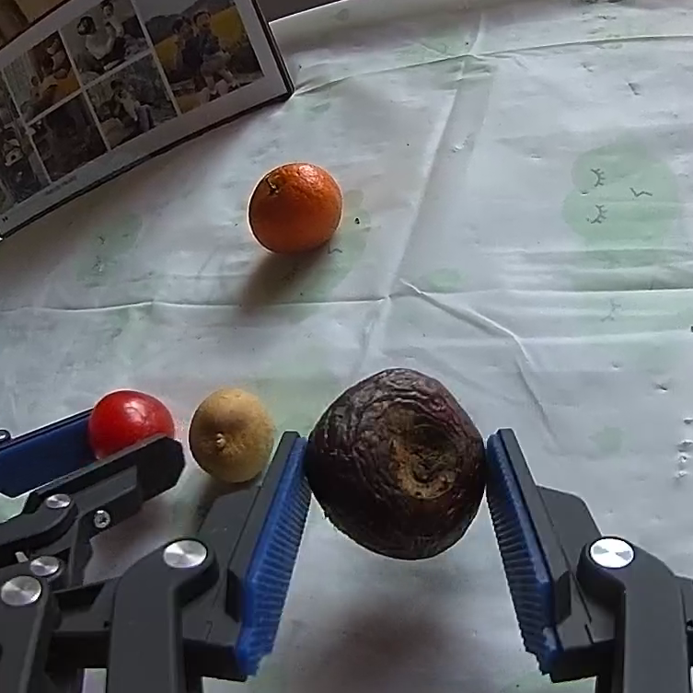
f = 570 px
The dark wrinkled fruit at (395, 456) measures 36 mm across.
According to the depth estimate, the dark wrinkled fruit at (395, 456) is 108 mm from the camera.
